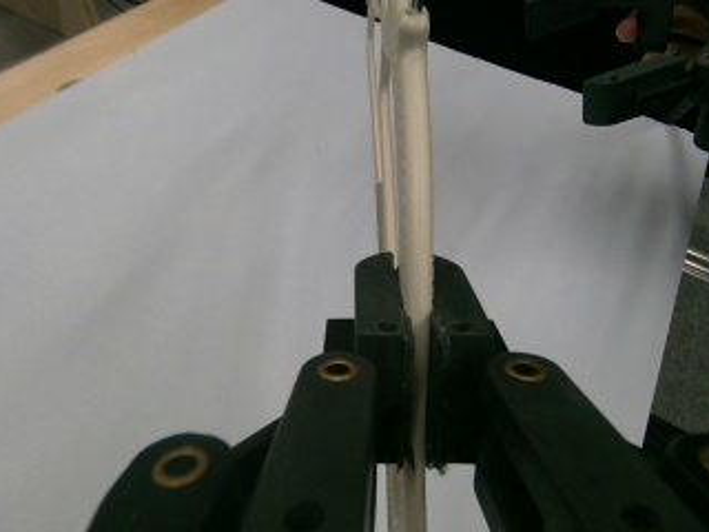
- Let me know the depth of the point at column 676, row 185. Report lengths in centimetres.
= 38.5
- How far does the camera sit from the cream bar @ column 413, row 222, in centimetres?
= 8.7
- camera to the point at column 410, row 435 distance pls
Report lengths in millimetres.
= 88
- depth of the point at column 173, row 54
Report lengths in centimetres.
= 44.9
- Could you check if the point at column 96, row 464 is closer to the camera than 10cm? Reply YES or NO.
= NO
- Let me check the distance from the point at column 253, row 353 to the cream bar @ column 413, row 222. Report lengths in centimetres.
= 20.8
